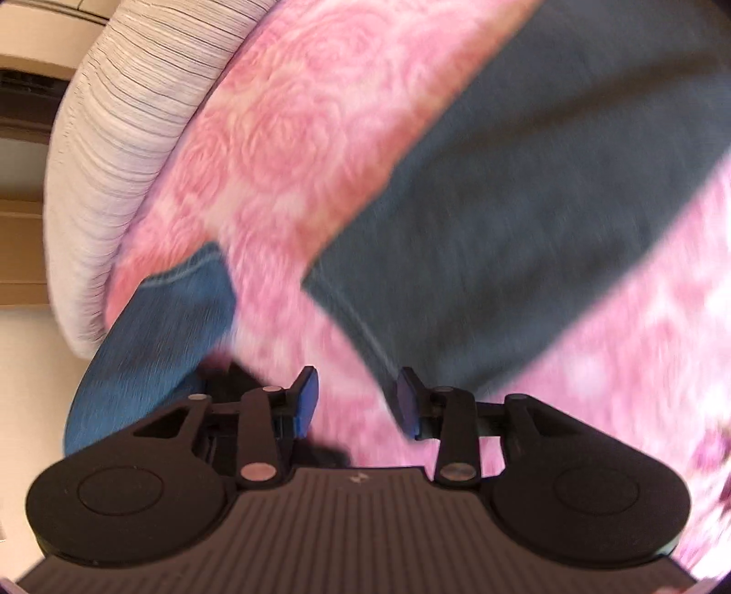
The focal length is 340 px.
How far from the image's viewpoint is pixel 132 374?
24.6cm

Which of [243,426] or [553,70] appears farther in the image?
[553,70]

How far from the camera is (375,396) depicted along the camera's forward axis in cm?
25.3

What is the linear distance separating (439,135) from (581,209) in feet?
0.363

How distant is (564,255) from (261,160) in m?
0.284

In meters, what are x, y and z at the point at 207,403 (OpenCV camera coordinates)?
(-0.047, 0.030, 0.090)

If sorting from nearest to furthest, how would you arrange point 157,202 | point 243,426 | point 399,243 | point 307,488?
point 307,488 → point 243,426 → point 399,243 → point 157,202

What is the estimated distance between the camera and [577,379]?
0.181 meters

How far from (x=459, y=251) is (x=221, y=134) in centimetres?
31.1

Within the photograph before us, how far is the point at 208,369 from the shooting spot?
1.065ft

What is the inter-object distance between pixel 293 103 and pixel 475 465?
1.102 ft

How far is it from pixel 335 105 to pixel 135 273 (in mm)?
393

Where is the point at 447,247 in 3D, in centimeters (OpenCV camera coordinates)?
(5.3, -3.6, 21.5)

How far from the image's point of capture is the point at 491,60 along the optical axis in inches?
7.65

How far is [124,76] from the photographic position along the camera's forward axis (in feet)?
0.945

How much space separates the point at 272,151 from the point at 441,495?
0.325 meters

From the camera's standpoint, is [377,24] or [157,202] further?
[157,202]

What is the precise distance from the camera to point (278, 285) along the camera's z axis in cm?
29.9

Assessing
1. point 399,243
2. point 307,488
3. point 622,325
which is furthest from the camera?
point 399,243

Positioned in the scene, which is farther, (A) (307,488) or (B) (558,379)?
(B) (558,379)

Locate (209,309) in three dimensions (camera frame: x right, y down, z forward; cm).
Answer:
(-15.2, 0.6, 30.8)

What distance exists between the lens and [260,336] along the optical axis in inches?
12.27

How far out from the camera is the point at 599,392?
0.173 metres
